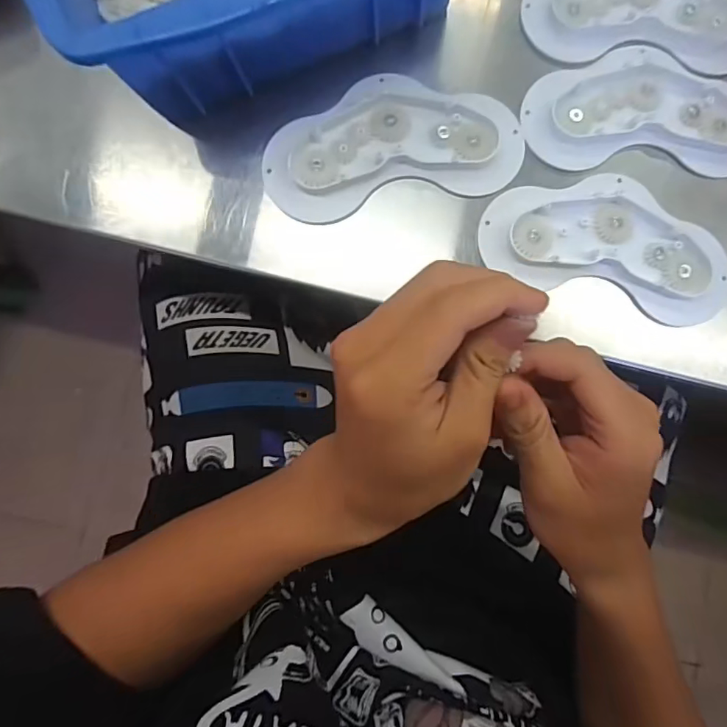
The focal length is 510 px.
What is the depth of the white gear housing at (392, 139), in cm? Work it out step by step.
Opposite edges: (261, 173), (520, 126)
Real size: about 15.4 cm
Size in the image = sqrt((520 - 261)^2 + (173 - 126)^2) = 263 px
Depth = focal length * real size / size in the image = 510 * 15.4 / 263 = 29.9 cm
